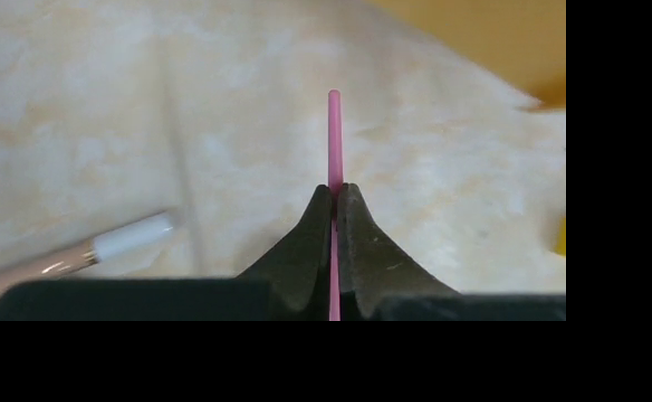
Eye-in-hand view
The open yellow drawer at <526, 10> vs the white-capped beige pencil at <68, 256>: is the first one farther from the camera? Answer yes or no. no
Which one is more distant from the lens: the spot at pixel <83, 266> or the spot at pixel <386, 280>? It's the spot at pixel <83, 266>.
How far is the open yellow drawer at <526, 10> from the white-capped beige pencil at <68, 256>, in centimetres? I get 23.6 centimeters.
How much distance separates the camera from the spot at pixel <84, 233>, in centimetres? The spot at pixel <84, 233> sits about 26.9 centimeters away.
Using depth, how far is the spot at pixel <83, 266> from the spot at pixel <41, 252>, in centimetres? Roughly 2.5 centimeters in a straight line.
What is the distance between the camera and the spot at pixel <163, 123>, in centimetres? The depth is 27.4 centimeters.
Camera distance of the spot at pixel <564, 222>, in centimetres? Estimated at 29.0 centimeters.
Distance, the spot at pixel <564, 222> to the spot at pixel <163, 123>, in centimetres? approx 25.1 centimeters
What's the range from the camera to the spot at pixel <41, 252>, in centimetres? Maybe 26.6 centimeters.
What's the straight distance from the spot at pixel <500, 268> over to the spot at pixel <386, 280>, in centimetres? Estimated: 24.6 centimeters.
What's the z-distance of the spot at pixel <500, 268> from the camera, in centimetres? The camera is 28.8 centimeters from the spot at pixel <500, 268>.
